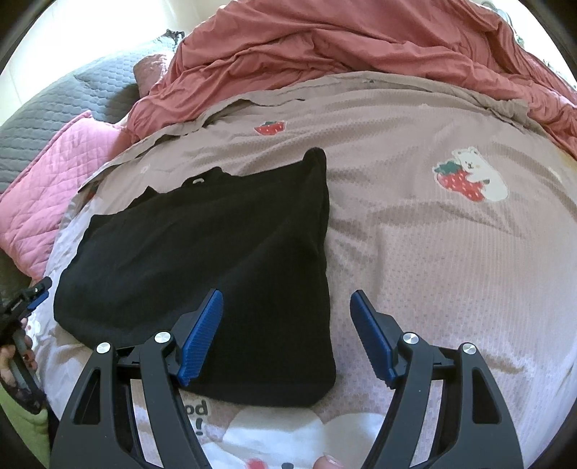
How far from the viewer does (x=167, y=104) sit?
456 millimetres

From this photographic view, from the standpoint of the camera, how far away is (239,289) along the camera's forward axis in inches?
5.54

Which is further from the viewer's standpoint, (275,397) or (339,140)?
(339,140)

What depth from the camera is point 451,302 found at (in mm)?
113

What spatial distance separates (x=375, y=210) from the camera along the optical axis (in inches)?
7.09

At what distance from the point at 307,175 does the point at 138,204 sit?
26.5 cm

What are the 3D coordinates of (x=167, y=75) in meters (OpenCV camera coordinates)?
(-0.421, -0.572, 0.540)

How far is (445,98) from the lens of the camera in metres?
0.271

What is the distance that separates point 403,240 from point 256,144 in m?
0.244

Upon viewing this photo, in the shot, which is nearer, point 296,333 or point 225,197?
point 296,333

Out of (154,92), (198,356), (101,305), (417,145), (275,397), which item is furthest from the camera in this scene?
(154,92)

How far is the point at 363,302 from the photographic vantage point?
99 mm

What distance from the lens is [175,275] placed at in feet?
0.554

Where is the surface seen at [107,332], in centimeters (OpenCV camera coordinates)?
(-17.6, 9.3, 14.8)

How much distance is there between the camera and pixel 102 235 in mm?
258

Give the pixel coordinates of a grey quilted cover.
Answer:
[72,105]

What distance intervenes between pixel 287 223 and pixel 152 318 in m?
0.137

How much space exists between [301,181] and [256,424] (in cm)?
20.0
